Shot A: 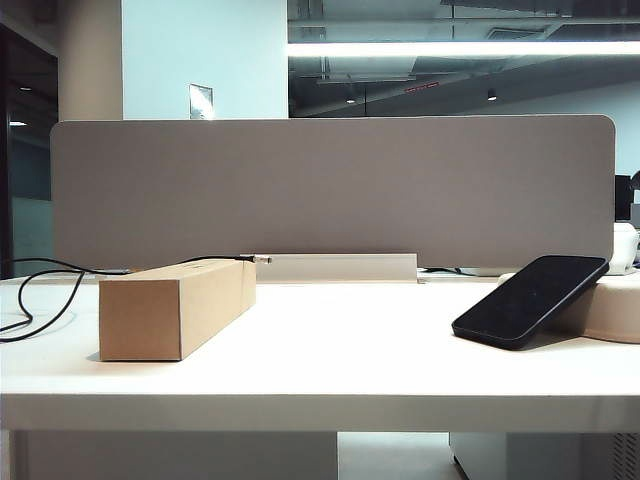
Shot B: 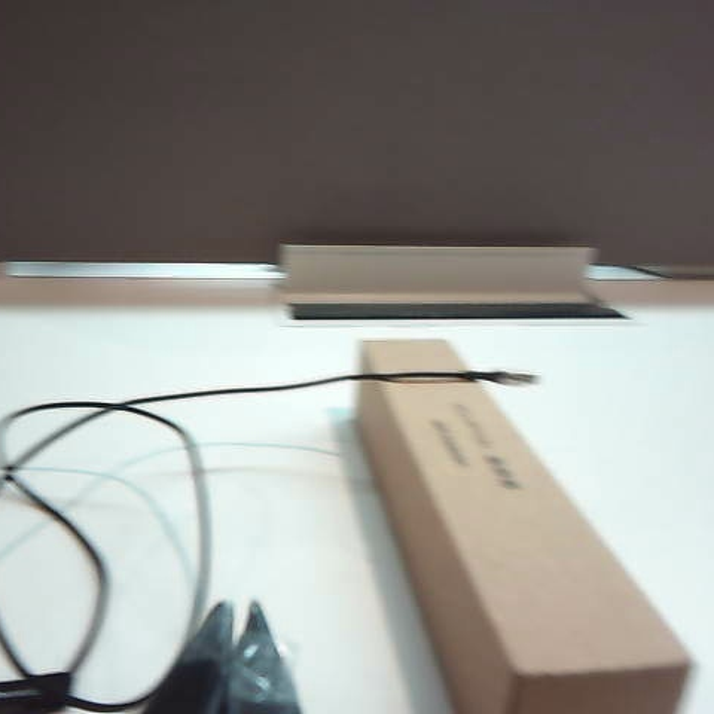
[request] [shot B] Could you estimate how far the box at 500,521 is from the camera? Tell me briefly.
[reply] About 299 mm from the camera.
